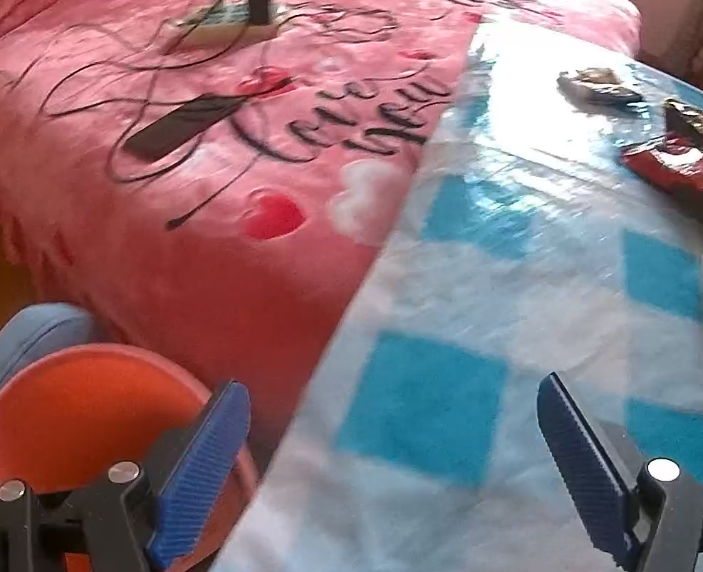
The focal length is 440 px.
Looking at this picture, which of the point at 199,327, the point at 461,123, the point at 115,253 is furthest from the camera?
the point at 115,253

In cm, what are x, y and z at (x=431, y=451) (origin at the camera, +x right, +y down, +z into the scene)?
(2.8, 5.9, 14.7)

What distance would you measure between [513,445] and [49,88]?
2.434 ft

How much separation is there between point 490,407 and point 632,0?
8.820ft

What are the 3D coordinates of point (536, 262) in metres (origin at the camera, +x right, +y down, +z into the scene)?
(0.091, -0.011, 0.201)

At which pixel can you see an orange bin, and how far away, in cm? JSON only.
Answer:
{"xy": [63, 442], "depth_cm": 25.9}

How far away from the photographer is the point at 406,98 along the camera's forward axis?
18.46 inches

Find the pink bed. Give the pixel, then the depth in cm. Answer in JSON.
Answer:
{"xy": [228, 100], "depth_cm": 47.0}

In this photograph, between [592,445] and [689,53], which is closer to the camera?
[592,445]

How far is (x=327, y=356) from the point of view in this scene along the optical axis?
0.592 feet

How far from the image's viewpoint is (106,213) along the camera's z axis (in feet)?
1.229

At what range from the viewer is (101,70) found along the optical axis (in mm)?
540

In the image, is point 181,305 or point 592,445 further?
point 181,305

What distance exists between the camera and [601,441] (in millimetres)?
78

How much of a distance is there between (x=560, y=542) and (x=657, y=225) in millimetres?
200

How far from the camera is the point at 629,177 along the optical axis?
9.82 inches

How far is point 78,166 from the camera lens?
1.333 ft

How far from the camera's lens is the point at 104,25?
0.697 meters

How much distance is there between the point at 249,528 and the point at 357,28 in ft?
2.263
